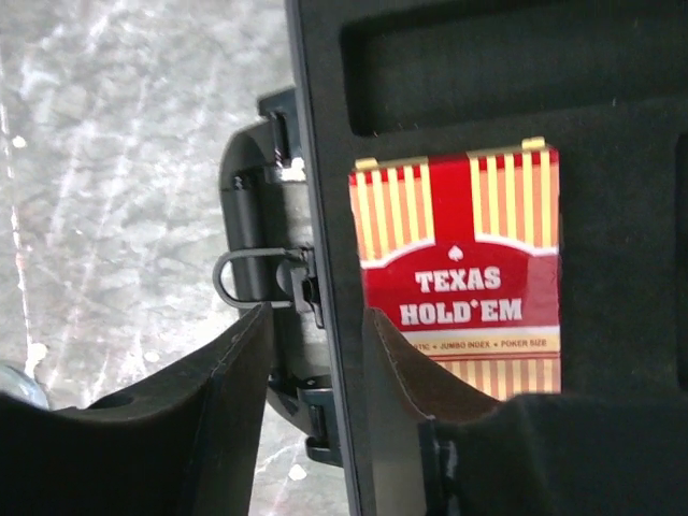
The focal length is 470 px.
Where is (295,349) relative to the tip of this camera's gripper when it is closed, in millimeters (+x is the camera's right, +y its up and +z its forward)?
(-16, -28, 85)

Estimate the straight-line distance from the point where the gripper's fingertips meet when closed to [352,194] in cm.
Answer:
4.5

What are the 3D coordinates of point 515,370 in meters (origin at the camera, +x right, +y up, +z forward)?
(0.061, -0.040, 0.167)

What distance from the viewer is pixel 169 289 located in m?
0.257

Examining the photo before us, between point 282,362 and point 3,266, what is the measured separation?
0.612 feet

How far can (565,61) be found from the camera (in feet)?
0.567

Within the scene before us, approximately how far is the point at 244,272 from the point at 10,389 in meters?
0.192

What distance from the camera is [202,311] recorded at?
256mm

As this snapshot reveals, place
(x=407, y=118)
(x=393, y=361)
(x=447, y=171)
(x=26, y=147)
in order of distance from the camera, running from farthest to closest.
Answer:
(x=26, y=147), (x=407, y=118), (x=447, y=171), (x=393, y=361)

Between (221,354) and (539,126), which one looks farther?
(539,126)

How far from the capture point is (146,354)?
0.267 m

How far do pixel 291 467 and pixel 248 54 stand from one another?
222mm

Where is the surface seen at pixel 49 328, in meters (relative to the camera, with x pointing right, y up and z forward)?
(-0.178, -0.043, 0.277)

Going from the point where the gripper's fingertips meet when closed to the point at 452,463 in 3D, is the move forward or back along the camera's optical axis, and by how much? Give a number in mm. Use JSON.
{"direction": "back", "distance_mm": 101}

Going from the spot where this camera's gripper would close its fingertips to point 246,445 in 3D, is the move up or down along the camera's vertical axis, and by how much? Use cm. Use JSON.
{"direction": "down", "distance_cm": 2.6}

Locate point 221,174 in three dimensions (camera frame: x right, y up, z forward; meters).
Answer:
(-0.059, 0.040, 0.222)

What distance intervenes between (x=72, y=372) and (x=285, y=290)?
0.163m

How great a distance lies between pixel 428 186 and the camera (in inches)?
6.30

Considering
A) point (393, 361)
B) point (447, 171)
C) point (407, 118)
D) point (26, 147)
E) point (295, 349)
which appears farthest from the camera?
point (26, 147)

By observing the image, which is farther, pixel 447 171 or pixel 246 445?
pixel 447 171

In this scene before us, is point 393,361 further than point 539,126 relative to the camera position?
No

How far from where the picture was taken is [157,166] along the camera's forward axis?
245mm

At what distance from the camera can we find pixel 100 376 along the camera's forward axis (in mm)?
277

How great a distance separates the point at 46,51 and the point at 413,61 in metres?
0.200

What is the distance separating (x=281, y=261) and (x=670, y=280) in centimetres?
15.3

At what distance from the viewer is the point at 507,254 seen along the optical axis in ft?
0.525

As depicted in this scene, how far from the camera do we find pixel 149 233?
25.3 centimetres
